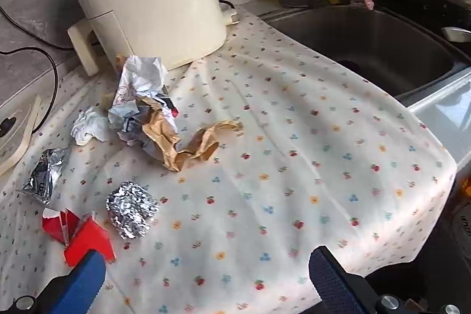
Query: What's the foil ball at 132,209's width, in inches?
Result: Something like 1.7 in.
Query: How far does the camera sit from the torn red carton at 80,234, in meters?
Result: Approximately 0.208 m.
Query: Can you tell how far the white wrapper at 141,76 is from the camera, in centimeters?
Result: That's 32.0 cm.
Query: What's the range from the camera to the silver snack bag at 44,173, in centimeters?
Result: Approximately 29.1 cm.
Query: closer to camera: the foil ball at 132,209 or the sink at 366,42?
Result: The foil ball is closest.
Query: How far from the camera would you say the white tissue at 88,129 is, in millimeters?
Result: The white tissue at 88,129 sits about 321 mm away.
